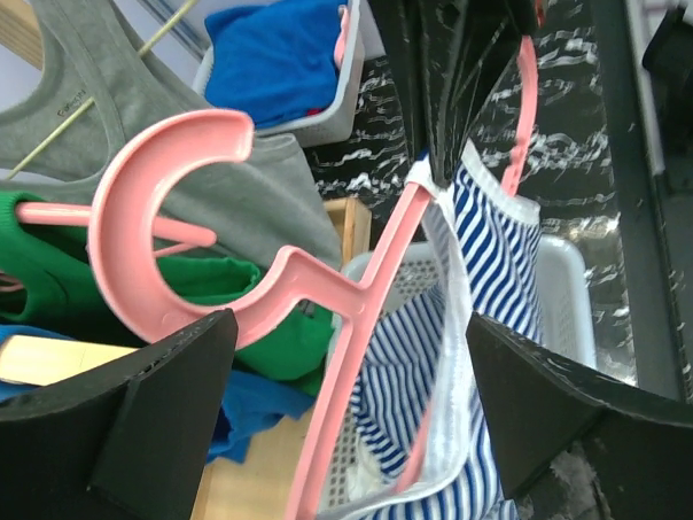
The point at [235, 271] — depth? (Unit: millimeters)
368 millimeters
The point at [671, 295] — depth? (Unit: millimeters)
459 millimeters
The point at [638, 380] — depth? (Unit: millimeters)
448 millimeters
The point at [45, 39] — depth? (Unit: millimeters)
332 millimeters
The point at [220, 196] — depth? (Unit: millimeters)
490 millimeters
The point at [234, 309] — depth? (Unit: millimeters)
157 millimeters
